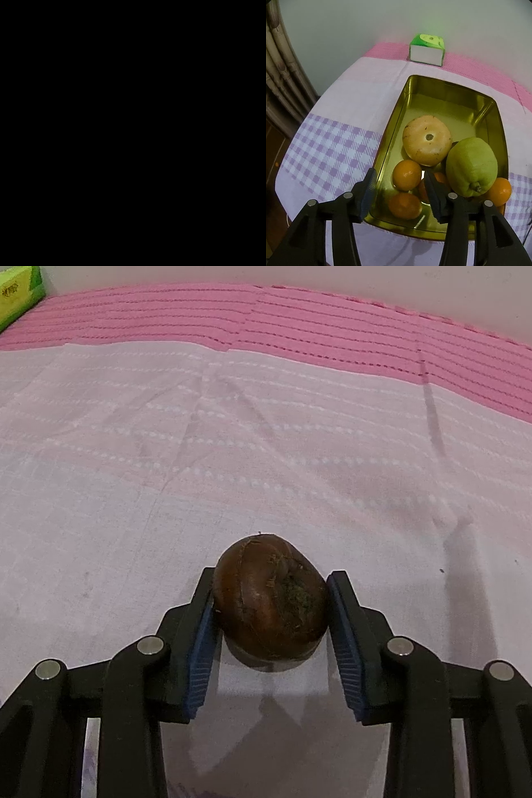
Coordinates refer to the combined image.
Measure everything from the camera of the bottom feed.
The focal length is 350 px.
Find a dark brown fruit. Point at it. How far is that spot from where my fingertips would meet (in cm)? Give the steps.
Where the fingertips would meet: pixel (276, 587), depth ~ 12.9 cm
Dark brown fruit: pixel (271, 605), depth ~ 9.4 cm
Ahead = object depth - fingertip depth = 9.4 - 12.9 = -3.5 cm
Right of the fingertips ~ -0.2 cm
Down from the fingertips ~ -0.5 cm
Distance = sqrt(ahead**2 + right**2 + down**2) = sqrt((-3.5)**2 + (-0.2)**2 + (-0.5)**2) = 3.5 cm
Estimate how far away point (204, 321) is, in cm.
26.5
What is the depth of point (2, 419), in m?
0.185
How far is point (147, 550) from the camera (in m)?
0.134
